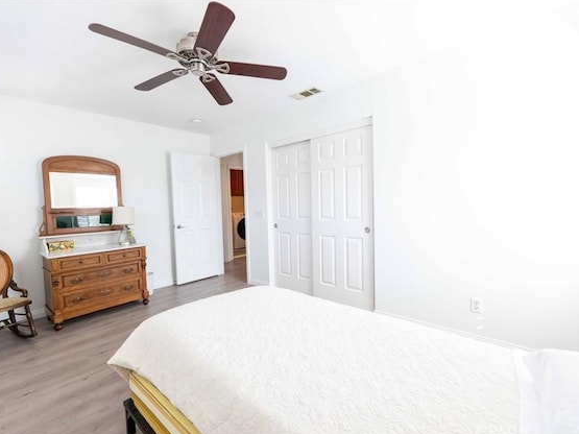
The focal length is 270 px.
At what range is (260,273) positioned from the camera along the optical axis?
397cm

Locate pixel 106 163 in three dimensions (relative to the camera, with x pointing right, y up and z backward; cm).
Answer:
(-231, 68, -334)

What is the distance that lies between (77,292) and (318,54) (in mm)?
3240

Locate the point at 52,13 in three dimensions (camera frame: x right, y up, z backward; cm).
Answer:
(-143, 122, -158)

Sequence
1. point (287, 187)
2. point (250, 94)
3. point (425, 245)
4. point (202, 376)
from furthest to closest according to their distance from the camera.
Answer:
point (287, 187) > point (250, 94) > point (425, 245) > point (202, 376)

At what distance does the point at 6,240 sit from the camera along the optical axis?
2.72 m

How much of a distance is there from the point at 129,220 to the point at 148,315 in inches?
46.6

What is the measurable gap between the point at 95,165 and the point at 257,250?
7.66 feet

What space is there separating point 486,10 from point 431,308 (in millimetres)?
2196

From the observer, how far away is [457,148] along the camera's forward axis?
226cm

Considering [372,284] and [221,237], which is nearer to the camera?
[372,284]

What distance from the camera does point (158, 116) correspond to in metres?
3.49

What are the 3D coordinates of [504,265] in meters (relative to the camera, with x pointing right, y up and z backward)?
(1.59, -0.36, -2.12)

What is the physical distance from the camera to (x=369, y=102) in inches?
107

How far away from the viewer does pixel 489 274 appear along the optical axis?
7.14 feet

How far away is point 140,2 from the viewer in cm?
155

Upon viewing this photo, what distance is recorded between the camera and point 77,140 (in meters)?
3.18

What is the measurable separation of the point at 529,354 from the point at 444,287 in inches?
59.5

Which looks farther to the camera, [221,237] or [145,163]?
[221,237]

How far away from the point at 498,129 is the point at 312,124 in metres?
1.74

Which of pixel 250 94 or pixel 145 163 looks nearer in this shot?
pixel 250 94

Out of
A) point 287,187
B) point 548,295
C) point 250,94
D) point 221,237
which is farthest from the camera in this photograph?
point 221,237

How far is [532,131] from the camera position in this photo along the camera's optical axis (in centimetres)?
197
